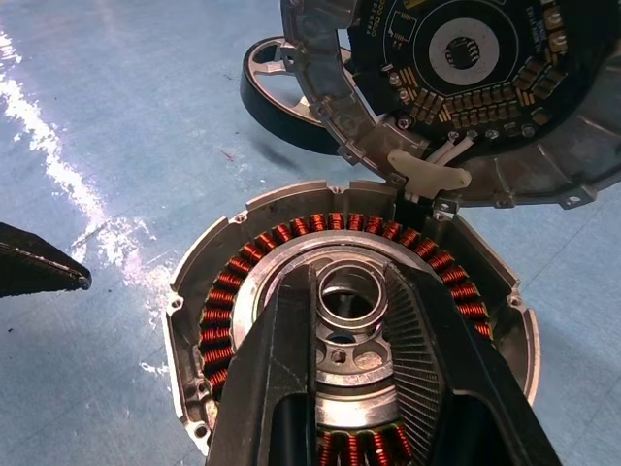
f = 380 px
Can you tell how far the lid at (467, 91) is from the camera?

4.0 in

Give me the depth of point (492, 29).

3.5 in

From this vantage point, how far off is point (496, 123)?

4.1 in

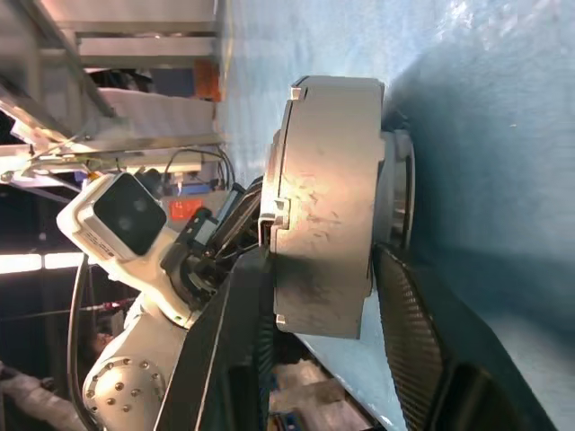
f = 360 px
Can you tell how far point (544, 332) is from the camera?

3.3 in

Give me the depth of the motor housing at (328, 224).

3.5 in

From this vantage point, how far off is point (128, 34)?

35.3 in

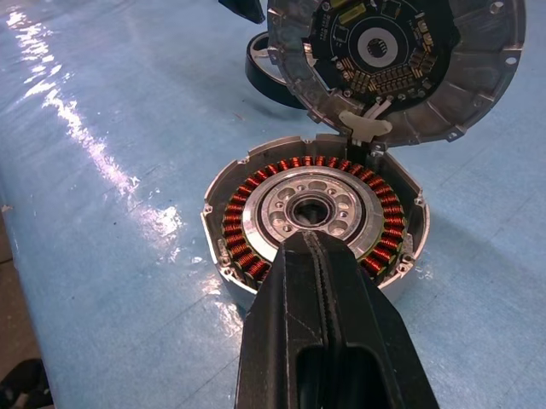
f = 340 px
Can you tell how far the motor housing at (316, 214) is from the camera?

6.3 in

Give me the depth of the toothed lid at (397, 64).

5.4 in

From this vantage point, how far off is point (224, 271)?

5.3 in

